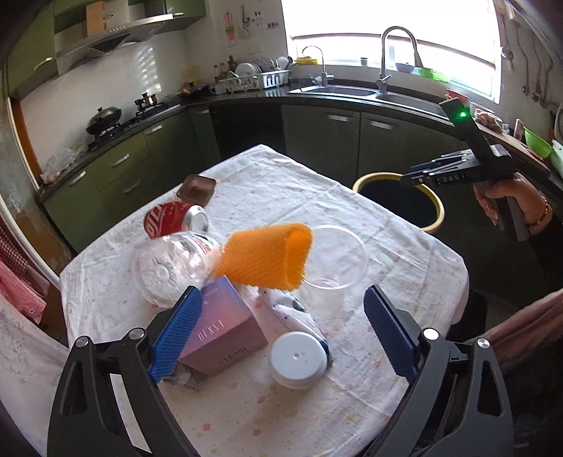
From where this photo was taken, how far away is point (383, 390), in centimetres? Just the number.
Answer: 15.8
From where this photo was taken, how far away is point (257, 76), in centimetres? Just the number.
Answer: 111.2
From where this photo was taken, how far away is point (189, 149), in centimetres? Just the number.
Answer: 150.3
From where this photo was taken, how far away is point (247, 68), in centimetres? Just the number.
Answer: 122.6
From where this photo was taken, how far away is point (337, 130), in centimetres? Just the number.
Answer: 83.2
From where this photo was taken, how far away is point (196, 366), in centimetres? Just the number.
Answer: 15.9
